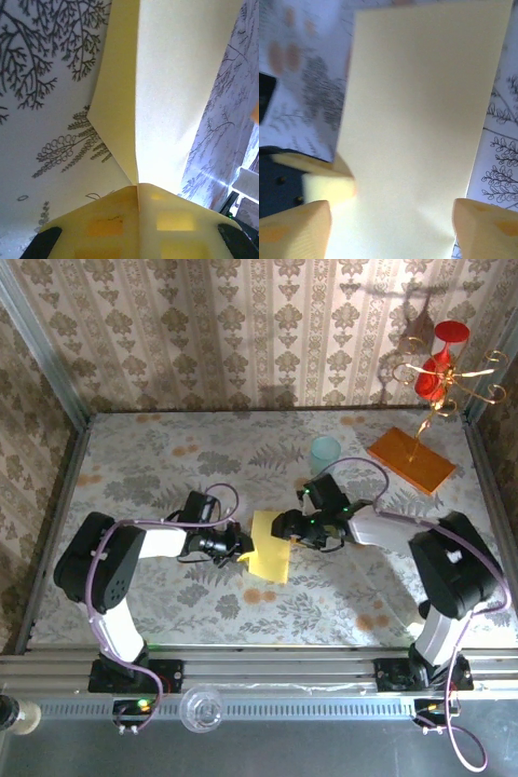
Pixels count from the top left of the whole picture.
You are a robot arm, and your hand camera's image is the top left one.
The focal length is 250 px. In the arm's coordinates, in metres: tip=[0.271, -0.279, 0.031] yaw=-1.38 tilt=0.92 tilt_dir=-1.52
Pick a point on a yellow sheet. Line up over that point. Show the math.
Yellow sheet: pixel (183, 47)
Going straight down, the gripper lands at: (108, 177)
Gap right in the picture ≈ 0.048 m
Gap up in the picture ≈ 0.042 m
Picture right, in the arm's axes = (cos(yaw), sin(yaw)) = (cos(-1.38), sin(-1.38)) = (0.190, -0.982)
Picture up, in the arm's axes = (-sin(yaw), cos(yaw)) = (0.982, 0.190)
Move = gap right × picture right + gap up × picture up = 0.048 × (0.190, -0.982) + 0.042 × (0.982, 0.190) = (0.050, -0.039) m
New position = tip + move = (0.271, -0.279) + (0.050, -0.039) = (0.321, -0.318) m
Distance to move = √(0.050² + (-0.039)²) = 0.063 m
Already lined up (within 0.02 m)? 0.063 ≥ 0.02, so no
